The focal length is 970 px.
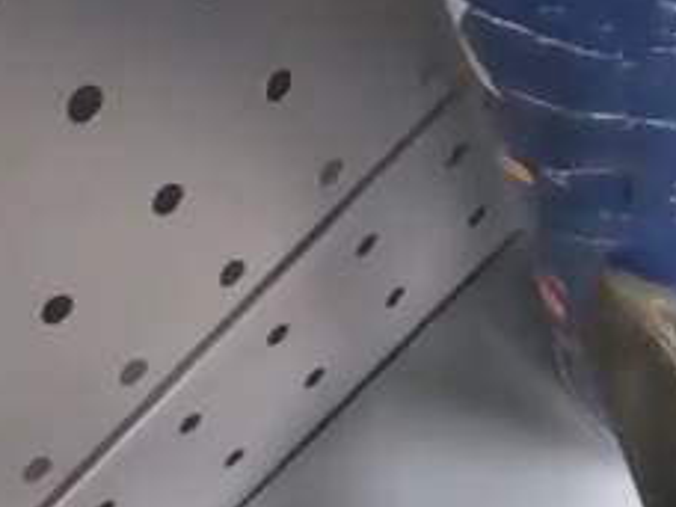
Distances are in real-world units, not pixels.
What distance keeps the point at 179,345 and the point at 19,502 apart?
42 millimetres

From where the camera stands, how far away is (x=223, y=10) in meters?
0.144

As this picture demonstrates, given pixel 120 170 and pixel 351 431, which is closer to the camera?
pixel 120 170

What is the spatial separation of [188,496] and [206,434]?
0.017 meters

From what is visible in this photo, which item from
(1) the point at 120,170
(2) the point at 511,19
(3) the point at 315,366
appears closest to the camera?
(2) the point at 511,19

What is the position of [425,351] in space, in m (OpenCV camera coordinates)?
(0.018, 0.022, 0.224)

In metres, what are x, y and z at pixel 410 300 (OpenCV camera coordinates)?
(0.015, 0.011, 0.220)

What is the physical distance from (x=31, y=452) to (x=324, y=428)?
0.252ft

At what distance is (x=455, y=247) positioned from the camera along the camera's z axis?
0.220 m

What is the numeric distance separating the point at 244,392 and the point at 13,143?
84mm

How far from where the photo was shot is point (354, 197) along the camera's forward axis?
190 mm

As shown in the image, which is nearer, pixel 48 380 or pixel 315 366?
pixel 48 380

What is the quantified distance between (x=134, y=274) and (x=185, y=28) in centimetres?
4.2

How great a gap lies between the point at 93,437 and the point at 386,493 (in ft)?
0.224

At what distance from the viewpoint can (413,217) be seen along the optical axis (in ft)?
0.671

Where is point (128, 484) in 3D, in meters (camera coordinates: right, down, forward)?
(-0.042, 0.046, 0.188)

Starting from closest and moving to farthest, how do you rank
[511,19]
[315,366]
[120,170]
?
[511,19], [120,170], [315,366]

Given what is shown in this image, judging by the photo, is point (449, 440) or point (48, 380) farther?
point (449, 440)

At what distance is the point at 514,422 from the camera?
0.694ft

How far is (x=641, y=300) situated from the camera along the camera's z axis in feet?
0.396

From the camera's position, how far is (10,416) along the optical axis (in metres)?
0.158

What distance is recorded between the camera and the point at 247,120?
15.9 cm

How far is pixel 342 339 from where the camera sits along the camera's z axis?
212 millimetres
